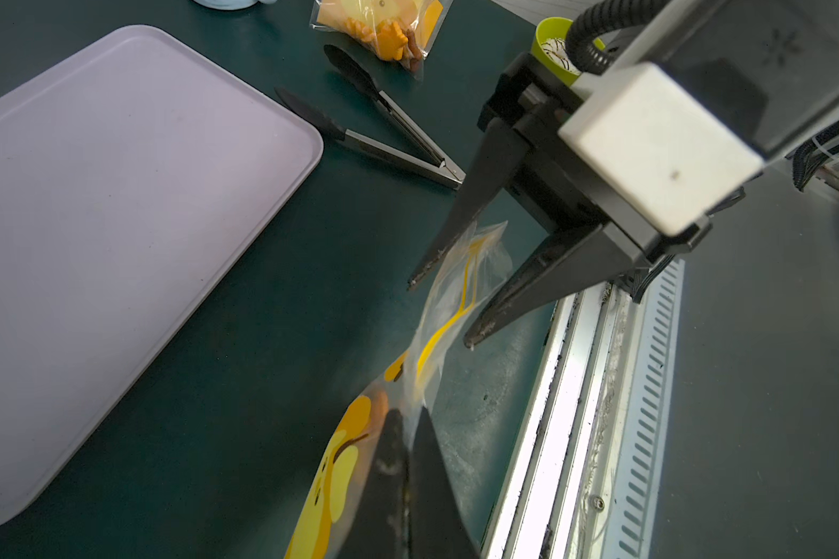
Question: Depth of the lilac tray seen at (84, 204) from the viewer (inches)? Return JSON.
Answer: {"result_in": 12.7}

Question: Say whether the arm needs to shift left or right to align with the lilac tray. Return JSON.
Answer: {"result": "left"}

